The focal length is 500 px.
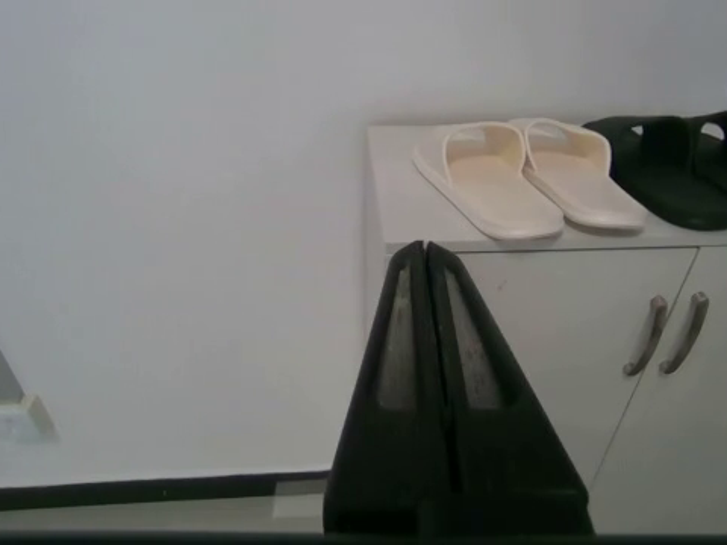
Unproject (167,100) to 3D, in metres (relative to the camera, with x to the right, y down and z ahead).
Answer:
(-0.198, -0.173, 0.499)

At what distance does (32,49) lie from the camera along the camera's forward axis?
468 millimetres

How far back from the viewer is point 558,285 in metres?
0.349

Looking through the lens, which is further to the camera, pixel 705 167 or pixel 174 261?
pixel 174 261

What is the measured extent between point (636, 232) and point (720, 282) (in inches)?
3.57

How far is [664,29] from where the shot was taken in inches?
19.93

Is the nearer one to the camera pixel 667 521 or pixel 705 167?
pixel 705 167

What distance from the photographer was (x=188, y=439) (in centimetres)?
75.9

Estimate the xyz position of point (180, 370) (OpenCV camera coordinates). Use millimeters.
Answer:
(-253, 136, 682)

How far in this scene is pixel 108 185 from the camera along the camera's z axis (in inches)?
21.16

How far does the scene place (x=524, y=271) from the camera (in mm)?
339

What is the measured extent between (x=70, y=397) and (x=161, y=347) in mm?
164

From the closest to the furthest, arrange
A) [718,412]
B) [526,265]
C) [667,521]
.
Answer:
[526,265] < [718,412] < [667,521]

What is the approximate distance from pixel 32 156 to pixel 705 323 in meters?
0.657

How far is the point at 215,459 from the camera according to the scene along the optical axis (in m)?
0.791

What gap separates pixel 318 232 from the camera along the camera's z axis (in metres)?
0.586

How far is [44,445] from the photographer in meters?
0.741

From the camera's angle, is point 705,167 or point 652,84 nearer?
point 705,167

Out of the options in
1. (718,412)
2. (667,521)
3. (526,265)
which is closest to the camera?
(526,265)

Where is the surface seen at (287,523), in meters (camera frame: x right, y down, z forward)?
(-0.126, 0.410, 0.793)

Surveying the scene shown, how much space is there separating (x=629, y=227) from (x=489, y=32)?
27.9 cm

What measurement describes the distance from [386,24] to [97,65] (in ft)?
0.926

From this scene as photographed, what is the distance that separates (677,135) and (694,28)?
203 millimetres
